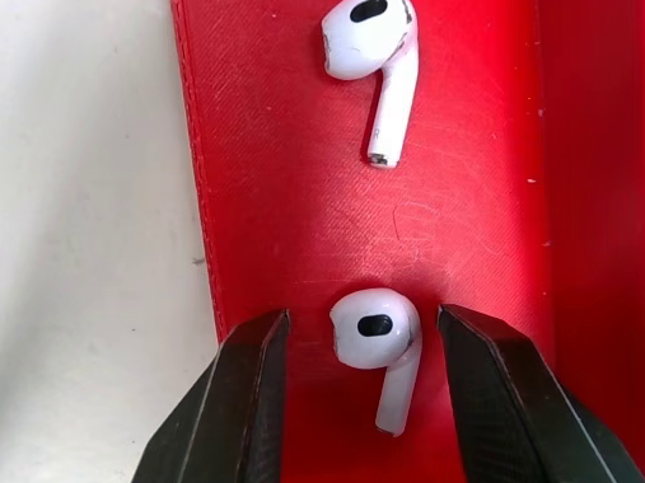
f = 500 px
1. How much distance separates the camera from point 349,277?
approximately 10.9 cm
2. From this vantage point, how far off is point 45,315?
approximately 11.4 cm
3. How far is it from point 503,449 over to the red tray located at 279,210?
approximately 6.4 cm
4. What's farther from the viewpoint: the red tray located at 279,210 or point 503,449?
the red tray located at 279,210
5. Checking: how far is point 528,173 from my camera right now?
approximately 11.0 cm
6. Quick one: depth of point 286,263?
approximately 10.9 cm
